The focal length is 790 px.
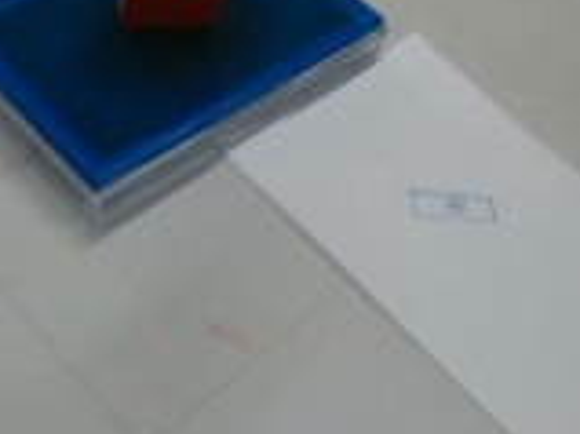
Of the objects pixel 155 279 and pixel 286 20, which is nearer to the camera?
pixel 155 279

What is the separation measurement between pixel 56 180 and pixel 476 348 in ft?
0.447

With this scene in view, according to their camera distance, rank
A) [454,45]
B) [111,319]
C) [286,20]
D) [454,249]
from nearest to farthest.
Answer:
[111,319] → [454,249] → [286,20] → [454,45]

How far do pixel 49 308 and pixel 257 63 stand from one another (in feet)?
0.356

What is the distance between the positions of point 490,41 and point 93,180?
0.606ft

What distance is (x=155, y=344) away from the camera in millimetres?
213

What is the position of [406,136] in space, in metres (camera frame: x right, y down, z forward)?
(0.041, -0.028, 0.285)

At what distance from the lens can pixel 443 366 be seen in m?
0.233

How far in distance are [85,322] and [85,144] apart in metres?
0.053

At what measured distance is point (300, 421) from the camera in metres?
0.211

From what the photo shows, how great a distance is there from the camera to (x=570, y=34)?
0.349 meters

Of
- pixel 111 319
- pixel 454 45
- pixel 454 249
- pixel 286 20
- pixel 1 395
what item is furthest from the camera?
pixel 454 45

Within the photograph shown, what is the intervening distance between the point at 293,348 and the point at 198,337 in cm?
2.7

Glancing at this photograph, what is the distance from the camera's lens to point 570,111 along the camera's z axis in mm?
318

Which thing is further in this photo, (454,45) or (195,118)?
(454,45)

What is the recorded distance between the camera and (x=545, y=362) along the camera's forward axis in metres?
0.244

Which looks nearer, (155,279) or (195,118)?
(155,279)

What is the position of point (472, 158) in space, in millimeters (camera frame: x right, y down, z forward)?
(64, -20, 288)

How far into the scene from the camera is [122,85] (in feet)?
0.808

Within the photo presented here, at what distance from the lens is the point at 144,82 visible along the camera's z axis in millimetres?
249

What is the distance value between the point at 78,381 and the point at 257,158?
96 millimetres

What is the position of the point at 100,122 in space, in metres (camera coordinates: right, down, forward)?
(-0.057, -0.028, 0.235)

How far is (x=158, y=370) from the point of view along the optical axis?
0.209 meters
